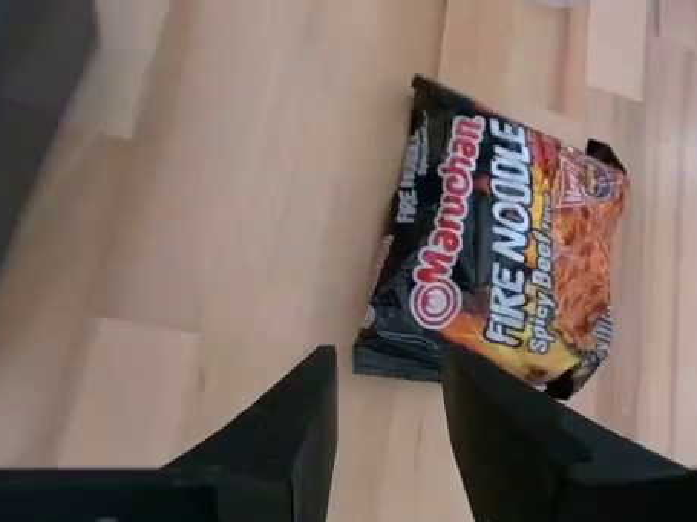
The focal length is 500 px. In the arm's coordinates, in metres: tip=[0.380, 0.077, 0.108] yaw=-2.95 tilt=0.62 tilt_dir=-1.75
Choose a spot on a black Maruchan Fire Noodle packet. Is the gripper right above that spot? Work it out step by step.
Black Maruchan Fire Noodle packet: pixel (506, 251)
Going straight down, the gripper lands at: (304, 375)
Error right in the image: about 0.083 m
Error up in the image: about 0.055 m
Image right, in the arm's axes = (cos(yaw), sin(yaw)) = (cos(-2.95), sin(-2.95)) = (-0.982, -0.190)
Image up, in the arm's axes = (-sin(yaw), cos(yaw)) = (0.190, -0.982)
Move = error right * image right + error up * image up = 0.083 * (-0.982, -0.190) + 0.055 * (0.190, -0.982) = (-0.071, -0.070) m
Target = tip + move = (0.380, 0.077) + (-0.071, -0.070) = (0.309, 0.007) m
Length of the move = sqrt((-0.071)^2 + (-0.070)^2) = 0.100 m
Lined up (within 0.02 m)? 0.100 >= 0.02, so no
